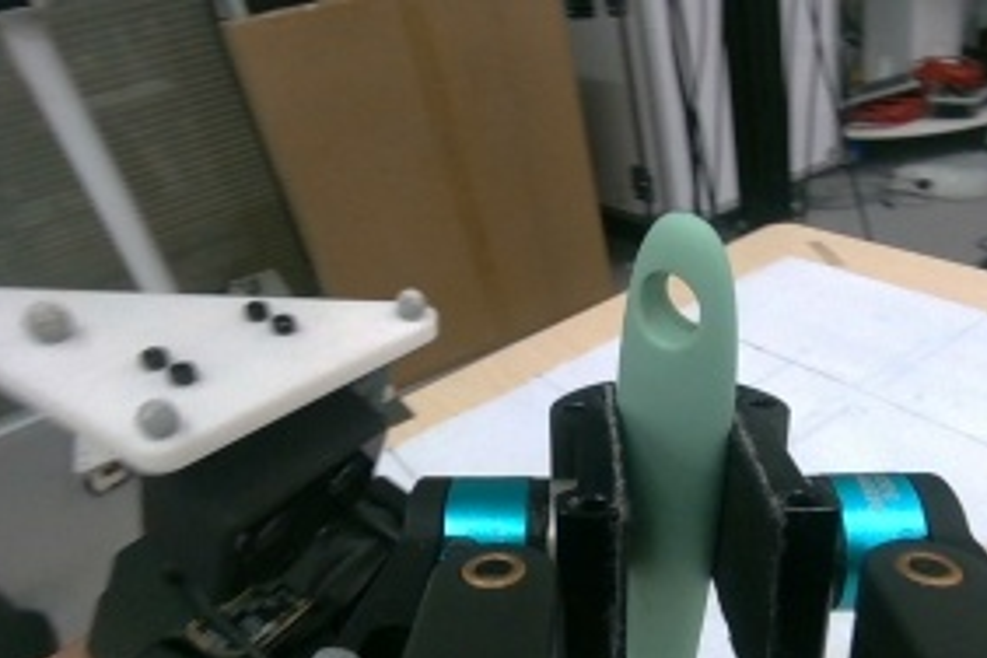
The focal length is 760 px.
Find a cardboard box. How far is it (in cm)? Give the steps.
Pixel: (411, 96)
Endpoints: (295, 212), (578, 112)
Size in pixels = sqrt((578 - 295)^2 + (212 - 112)^2) = 300 px
True size: about 74.9 cm
Depth = focal length * true size / size in pixels = 760 * 74.9 / 300 = 189.7 cm
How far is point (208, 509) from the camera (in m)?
0.143
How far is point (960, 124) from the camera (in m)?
2.594
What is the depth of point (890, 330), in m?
0.536
